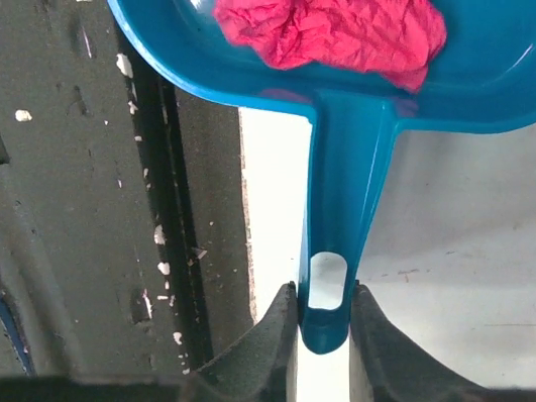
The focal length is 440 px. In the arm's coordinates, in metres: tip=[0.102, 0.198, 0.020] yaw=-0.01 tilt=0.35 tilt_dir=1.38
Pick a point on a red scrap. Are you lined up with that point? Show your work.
Red scrap: pixel (363, 35)
Where the gripper would land: (325, 291)
Gap right in the picture ≈ 0.010 m
Gap up in the picture ≈ 0.080 m
Picture right, in the arm's axes = (cos(yaw), sin(yaw)) = (cos(-0.01), sin(-0.01)) = (1.000, -0.010)
Picture up, in the arm's axes = (-sin(yaw), cos(yaw)) = (0.010, 1.000)
Move = gap right × picture right + gap up × picture up = 0.010 × (1.000, -0.010) + 0.080 × (0.010, 1.000) = (0.011, 0.080) m
Target = tip + move = (0.102, 0.198) + (0.011, 0.080) = (0.113, 0.278) m
Distance to move = √(0.011² + 0.080²) = 0.081 m
Lined up (within 0.02 m)? 0.081 ≥ 0.02, so no
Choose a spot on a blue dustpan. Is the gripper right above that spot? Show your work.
Blue dustpan: pixel (527, 51)
Where the gripper would land: (325, 291)
Gap right in the picture ≈ 0.056 m
Gap up in the picture ≈ 0.076 m
Picture right, in the arm's axes = (cos(yaw), sin(yaw)) = (cos(-0.01), sin(-0.01)) = (1.000, -0.010)
Picture up, in the arm's axes = (-sin(yaw), cos(yaw)) = (0.010, 1.000)
Move = gap right × picture right + gap up × picture up = 0.056 × (1.000, -0.010) + 0.076 × (0.010, 1.000) = (0.057, 0.075) m
Target = tip + move = (0.102, 0.198) + (0.057, 0.075) = (0.159, 0.273) m
Distance to move = √(0.057² + 0.075²) = 0.094 m
Lined up (within 0.02 m)? 0.094 ≥ 0.02, so no
